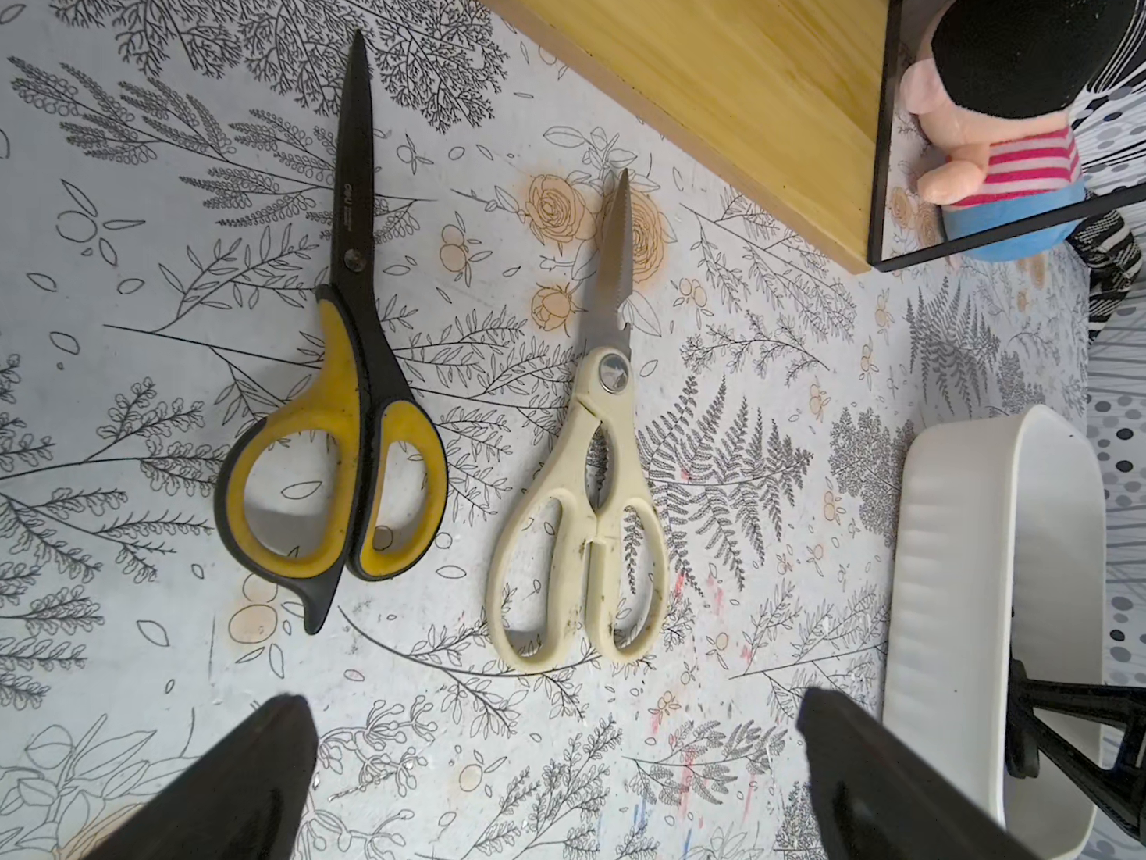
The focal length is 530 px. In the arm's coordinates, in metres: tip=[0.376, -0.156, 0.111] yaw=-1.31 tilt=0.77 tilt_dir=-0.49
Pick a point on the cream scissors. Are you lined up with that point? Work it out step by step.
Cream scissors: pixel (608, 375)
Spot straight below the gripper: (386, 594)
Error right in the picture ≈ 0.086 m
Error up in the picture ≈ 0.073 m
Picture right, in the arm's axes = (cos(yaw), sin(yaw)) = (cos(-1.31), sin(-1.31)) = (0.258, -0.966)
Picture up, in the arm's axes = (-sin(yaw), cos(yaw)) = (0.966, 0.258)
Move = error right · picture right + error up · picture up = 0.086 · (0.258, -0.966) + 0.073 · (0.966, 0.258) = (0.093, -0.064) m
New position = tip + move = (0.376, -0.156) + (0.093, -0.064) = (0.469, -0.220) m
Distance to move = √(0.093² + (-0.064)²) = 0.113 m
Lined up (within 0.02 m)? 0.113 ≥ 0.02, so no
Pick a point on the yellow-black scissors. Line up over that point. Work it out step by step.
Yellow-black scissors: pixel (350, 262)
Spot straight below the gripper: (386, 594)
Error right in the picture ≈ -0.016 m
Error up in the picture ≈ 0.100 m
Picture right, in the arm's axes = (cos(yaw), sin(yaw)) = (cos(-1.31), sin(-1.31)) = (0.258, -0.966)
Picture up, in the arm's axes = (-sin(yaw), cos(yaw)) = (0.966, 0.258)
Move = error right · picture right + error up · picture up = -0.016 · (0.258, -0.966) + 0.100 · (0.966, 0.258) = (0.092, 0.041) m
New position = tip + move = (0.376, -0.156) + (0.092, 0.041) = (0.468, -0.115) m
Distance to move = √(0.092² + 0.041²) = 0.101 m
Lined up to begin with (within 0.02 m)? 0.101 ≥ 0.02, so no
